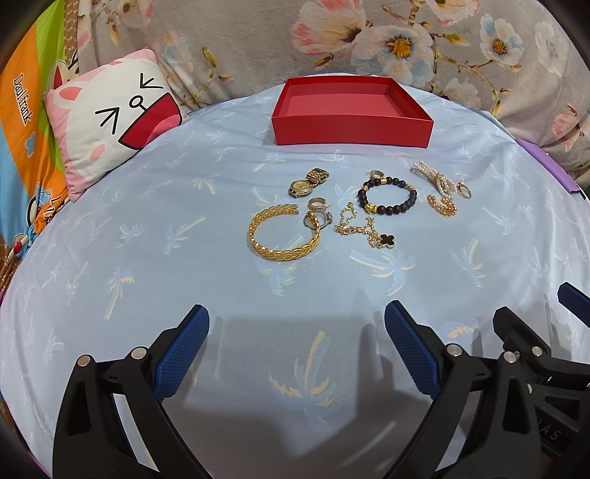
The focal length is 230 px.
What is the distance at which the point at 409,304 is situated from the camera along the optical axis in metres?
0.13

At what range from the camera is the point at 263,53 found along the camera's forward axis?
41.9cm

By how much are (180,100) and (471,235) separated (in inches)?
29.37

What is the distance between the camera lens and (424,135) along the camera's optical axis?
27.5 centimetres

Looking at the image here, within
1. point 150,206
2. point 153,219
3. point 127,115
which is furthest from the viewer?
point 127,115

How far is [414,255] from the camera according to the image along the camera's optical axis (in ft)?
0.53

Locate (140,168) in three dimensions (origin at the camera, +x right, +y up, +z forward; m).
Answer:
(-0.293, 0.135, 0.341)

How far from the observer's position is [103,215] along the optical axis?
24.4 centimetres

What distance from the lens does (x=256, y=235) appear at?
0.19 meters

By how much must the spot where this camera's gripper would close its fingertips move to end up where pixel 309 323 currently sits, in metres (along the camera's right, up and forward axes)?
(0.009, -0.017, 0.002)

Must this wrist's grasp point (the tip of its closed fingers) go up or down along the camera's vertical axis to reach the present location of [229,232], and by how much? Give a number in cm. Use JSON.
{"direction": "up", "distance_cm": 4.1}

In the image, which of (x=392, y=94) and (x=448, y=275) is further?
(x=392, y=94)

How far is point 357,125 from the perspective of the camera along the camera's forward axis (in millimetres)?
281

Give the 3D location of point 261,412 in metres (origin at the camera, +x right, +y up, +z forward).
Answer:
(-0.018, -0.093, 0.095)

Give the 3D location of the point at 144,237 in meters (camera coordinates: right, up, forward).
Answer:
(-0.158, 0.002, 0.200)

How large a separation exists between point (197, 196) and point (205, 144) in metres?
0.17

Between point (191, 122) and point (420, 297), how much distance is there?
1.696 feet

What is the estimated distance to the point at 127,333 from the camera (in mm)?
128

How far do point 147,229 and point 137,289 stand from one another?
8.0 centimetres

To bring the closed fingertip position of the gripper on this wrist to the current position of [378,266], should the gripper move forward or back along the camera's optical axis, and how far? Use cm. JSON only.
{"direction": "forward", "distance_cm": 2.6}

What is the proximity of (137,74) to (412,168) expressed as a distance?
2.072 feet

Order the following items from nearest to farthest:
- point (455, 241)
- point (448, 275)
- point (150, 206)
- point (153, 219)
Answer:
point (448, 275) < point (455, 241) < point (153, 219) < point (150, 206)

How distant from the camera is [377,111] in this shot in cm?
37.4

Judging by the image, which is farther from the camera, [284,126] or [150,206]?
[284,126]

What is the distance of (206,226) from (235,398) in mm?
152

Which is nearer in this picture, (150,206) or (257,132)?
(150,206)

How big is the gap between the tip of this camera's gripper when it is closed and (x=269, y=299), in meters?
0.02
